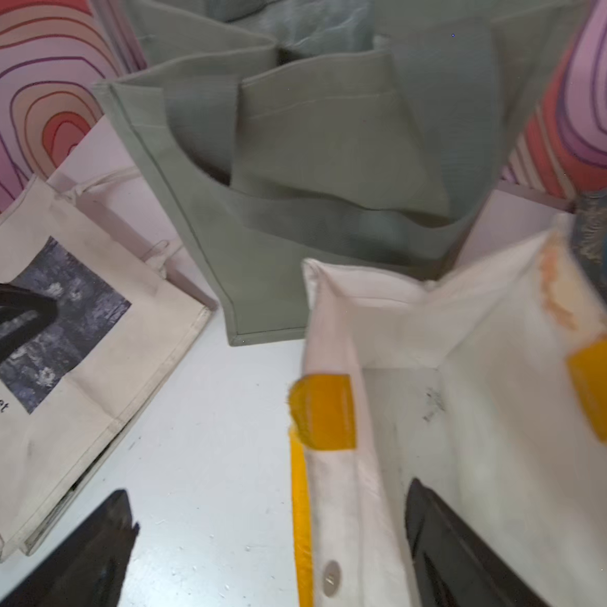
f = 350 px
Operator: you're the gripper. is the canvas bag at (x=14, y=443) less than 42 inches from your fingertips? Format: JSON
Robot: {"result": true}
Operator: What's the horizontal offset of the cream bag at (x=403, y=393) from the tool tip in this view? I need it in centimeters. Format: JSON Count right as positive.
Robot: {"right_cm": 13.8}
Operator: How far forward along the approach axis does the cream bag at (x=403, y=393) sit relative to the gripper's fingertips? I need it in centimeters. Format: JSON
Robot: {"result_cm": 24.2}
